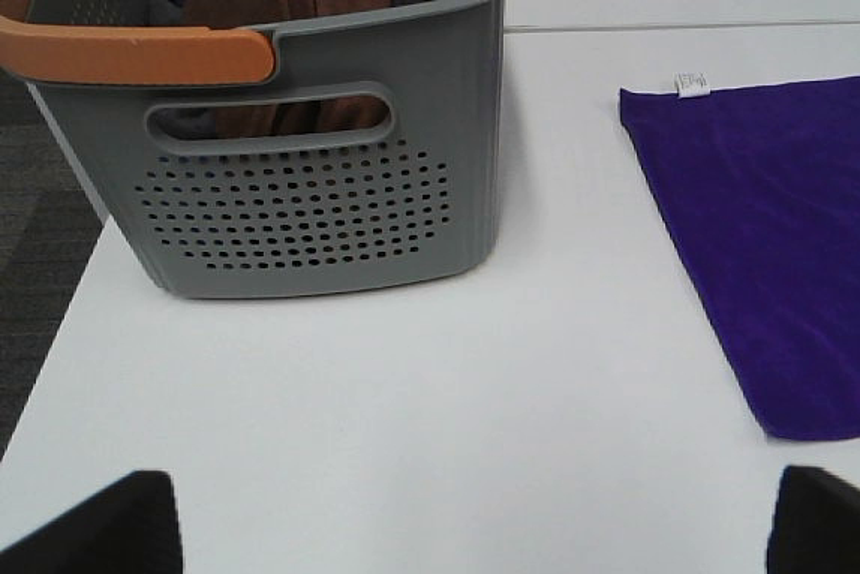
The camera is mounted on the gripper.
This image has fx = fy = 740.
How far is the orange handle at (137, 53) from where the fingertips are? 11.5 inches
